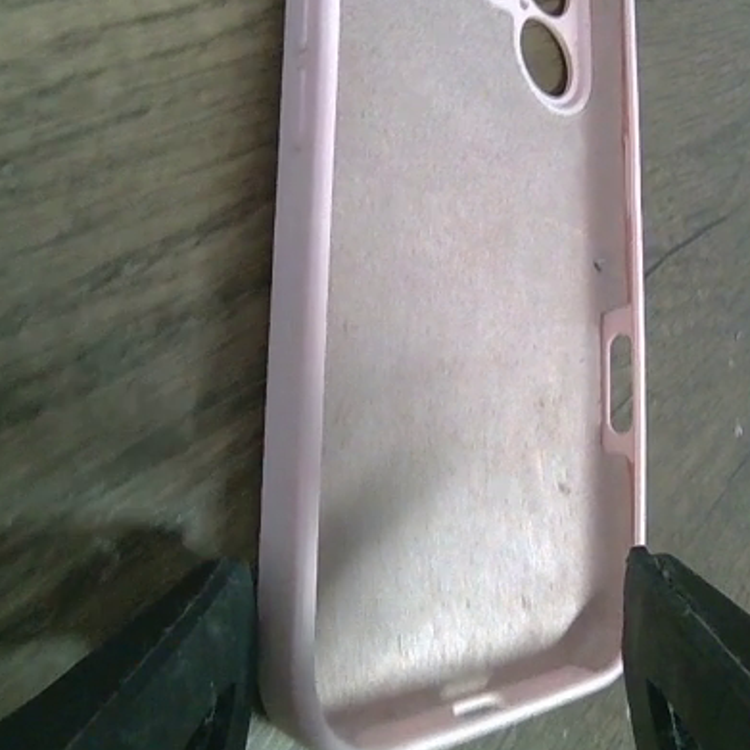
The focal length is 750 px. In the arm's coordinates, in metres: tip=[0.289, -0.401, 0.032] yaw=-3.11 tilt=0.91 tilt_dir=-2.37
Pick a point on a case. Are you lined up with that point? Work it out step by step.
Case: pixel (453, 515)
Going straight down, the gripper lands at: (356, 583)
Error right in the image ≈ 0.019 m
Error up in the image ≈ 0.008 m
Image right, in the arm's axes = (cos(yaw), sin(yaw)) = (cos(-3.11), sin(-3.11)) = (-1.000, -0.032)
Image up, in the arm's axes = (-sin(yaw), cos(yaw)) = (0.032, -1.000)
Move = error right * image right + error up * image up = 0.019 * (-1.000, -0.032) + 0.008 * (0.032, -1.000) = (-0.019, -0.009) m
Goal = tip + move = (0.289, -0.401) + (-0.019, -0.009) = (0.270, -0.410) m
Length of the move = sqrt((-0.019)^2 + (-0.009)^2) = 0.021 m
Lined up (within 0.02 m)? 0.021 >= 0.02, so no
